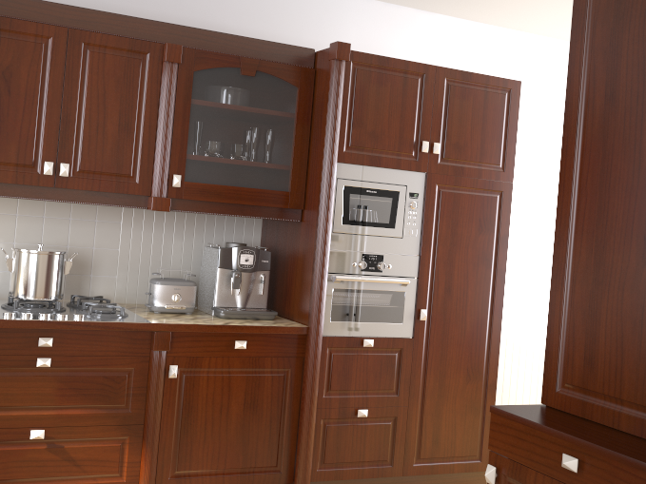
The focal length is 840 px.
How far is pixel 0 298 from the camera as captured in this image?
360 centimetres

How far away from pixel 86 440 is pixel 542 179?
3.01 m

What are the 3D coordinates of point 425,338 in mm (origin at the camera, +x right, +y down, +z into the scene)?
(473, 443, 3951)

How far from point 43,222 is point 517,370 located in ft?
9.22

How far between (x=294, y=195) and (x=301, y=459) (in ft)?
3.72

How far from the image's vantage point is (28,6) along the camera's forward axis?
3151 mm

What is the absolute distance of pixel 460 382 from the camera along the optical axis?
4.05m

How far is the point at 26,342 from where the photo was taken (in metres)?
3.10

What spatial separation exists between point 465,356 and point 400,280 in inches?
21.1

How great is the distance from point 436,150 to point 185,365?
58.8 inches

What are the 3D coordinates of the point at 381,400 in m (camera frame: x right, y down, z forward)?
(0.26, 0.72, 3.85)

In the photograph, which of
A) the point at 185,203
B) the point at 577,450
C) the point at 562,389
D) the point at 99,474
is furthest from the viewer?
the point at 185,203

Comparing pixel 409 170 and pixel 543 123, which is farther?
pixel 543 123

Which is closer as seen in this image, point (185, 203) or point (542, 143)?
point (185, 203)

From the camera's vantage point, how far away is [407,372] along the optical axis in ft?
12.8

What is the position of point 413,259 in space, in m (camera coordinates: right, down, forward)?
(0.41, 0.08, 3.89)

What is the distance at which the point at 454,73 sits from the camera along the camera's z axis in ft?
12.9

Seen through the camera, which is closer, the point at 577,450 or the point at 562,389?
the point at 577,450

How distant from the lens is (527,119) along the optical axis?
4.89 meters

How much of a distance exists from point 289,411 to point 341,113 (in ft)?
4.25

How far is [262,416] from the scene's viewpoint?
3.58m

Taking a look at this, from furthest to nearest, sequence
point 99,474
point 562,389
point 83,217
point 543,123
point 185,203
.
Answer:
point 543,123, point 83,217, point 185,203, point 99,474, point 562,389

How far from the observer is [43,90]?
3.19 m
